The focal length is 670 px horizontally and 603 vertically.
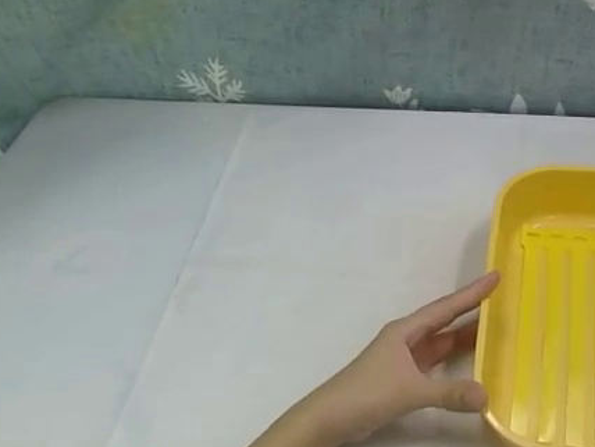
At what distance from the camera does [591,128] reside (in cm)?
61.9

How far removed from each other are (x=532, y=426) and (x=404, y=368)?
10.7cm

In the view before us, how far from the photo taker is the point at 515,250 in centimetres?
52.8

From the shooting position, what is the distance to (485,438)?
1.457ft

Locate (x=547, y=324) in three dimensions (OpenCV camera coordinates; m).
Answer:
(0.186, 0.086, 0.484)

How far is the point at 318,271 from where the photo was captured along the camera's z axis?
0.564 m

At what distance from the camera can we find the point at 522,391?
1.499 feet

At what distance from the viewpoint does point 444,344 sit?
0.470 metres

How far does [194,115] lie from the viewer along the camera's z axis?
2.359ft

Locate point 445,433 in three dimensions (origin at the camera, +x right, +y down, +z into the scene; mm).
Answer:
(100, 157, 453)

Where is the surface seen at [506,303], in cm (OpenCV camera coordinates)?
(16.0, 7.0, 50.3)

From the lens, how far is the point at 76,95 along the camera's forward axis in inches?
30.25

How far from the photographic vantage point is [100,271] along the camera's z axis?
60.0 cm
